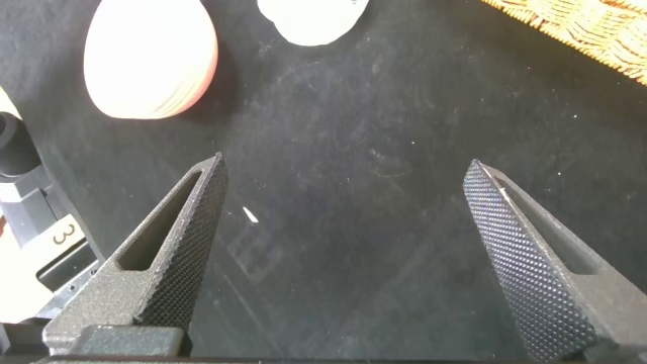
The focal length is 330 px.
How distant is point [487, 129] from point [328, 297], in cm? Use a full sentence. Going straight from point [328, 297] to point [487, 129] covers 18.4 cm.
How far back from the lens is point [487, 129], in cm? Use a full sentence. The scene depth at point [487, 129] is 24.0 cm.
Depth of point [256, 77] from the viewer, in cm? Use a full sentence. Judging by eye, point [256, 77] is 33.4 cm from the camera.
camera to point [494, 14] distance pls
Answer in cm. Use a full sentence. The range from the camera to point [494, 14] is 24.5 cm.
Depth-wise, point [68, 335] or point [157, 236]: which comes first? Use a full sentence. Of the two, point [68, 335] and point [157, 236], the one nearest the camera is point [68, 335].
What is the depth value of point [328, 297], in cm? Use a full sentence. The camera sees point [328, 297] at a depth of 28.0 cm.
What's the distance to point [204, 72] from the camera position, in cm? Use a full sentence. The picture puts point [204, 72] at a depth of 31.2 cm.
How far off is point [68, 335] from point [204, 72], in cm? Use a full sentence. Measured in 3D, the distance from point [204, 72] to point [68, 335] is 28.6 cm.
